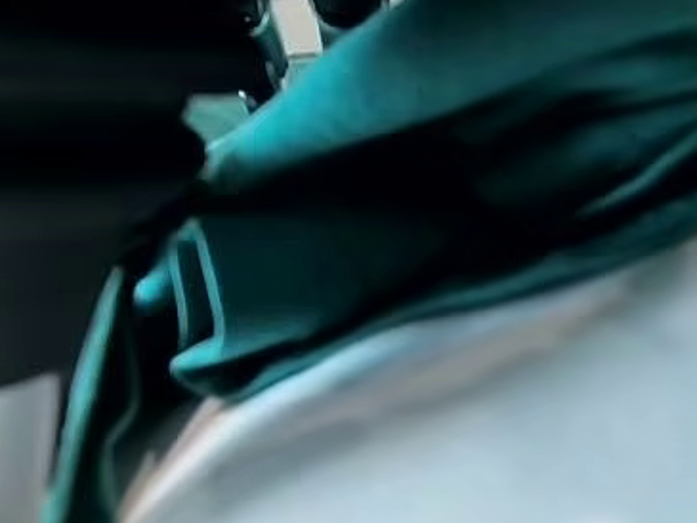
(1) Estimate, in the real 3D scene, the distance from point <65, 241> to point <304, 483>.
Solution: About 43 millimeters
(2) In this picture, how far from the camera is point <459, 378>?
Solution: About 81 millimeters
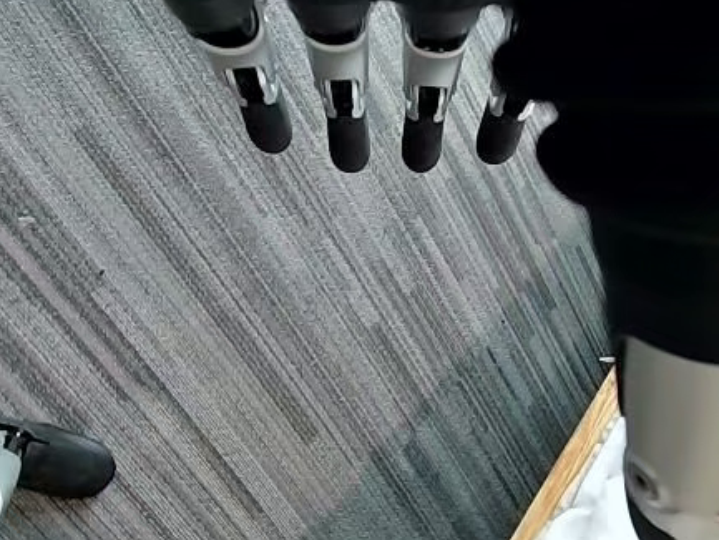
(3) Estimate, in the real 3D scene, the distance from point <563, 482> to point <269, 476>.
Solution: About 394 millimeters
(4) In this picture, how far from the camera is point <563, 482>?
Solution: About 566 millimeters
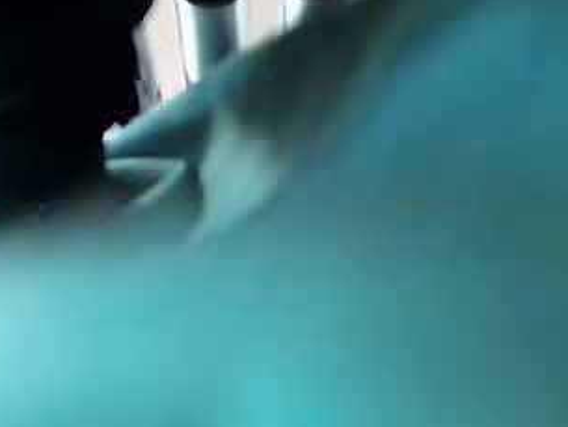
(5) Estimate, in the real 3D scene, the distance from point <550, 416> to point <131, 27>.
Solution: About 76 millimeters
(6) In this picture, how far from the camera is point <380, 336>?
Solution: About 90 millimeters
